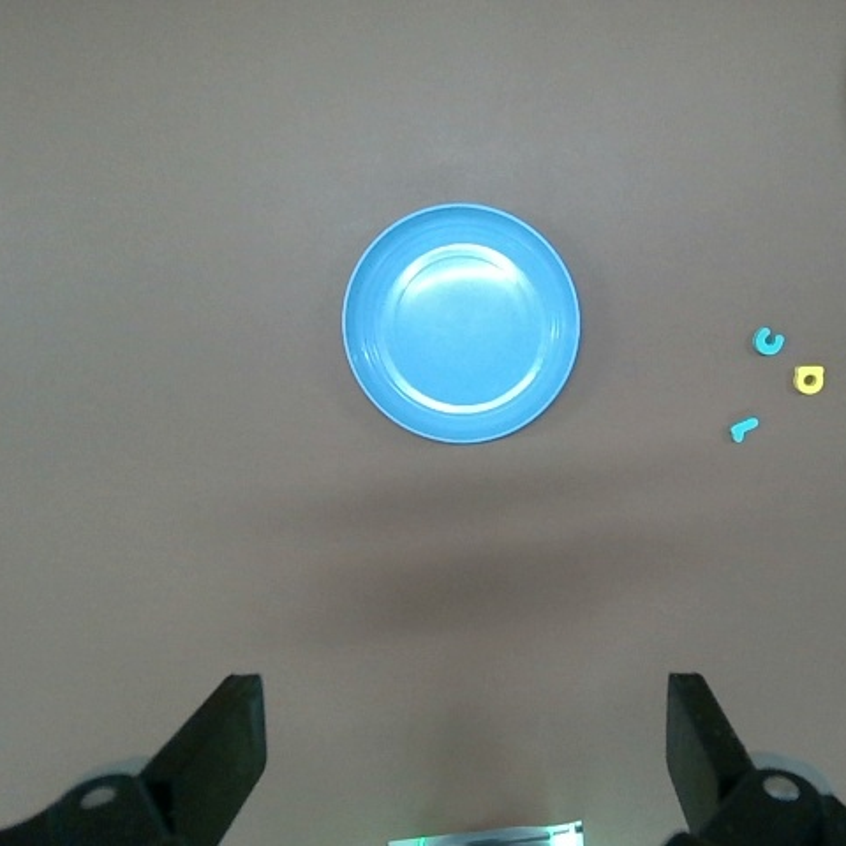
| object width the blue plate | 19.8cm |
